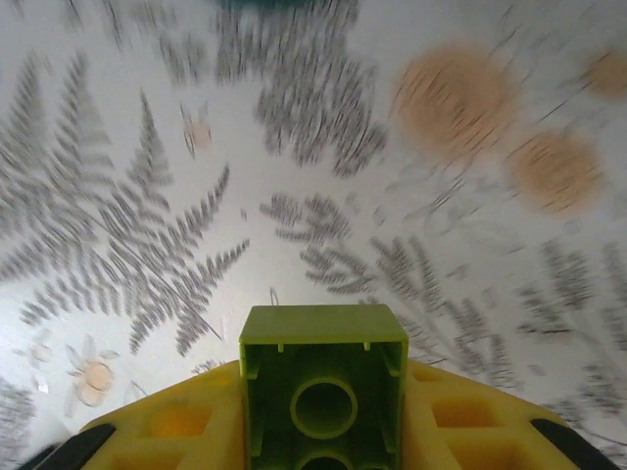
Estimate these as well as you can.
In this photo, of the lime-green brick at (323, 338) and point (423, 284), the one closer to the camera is the lime-green brick at (323, 338).
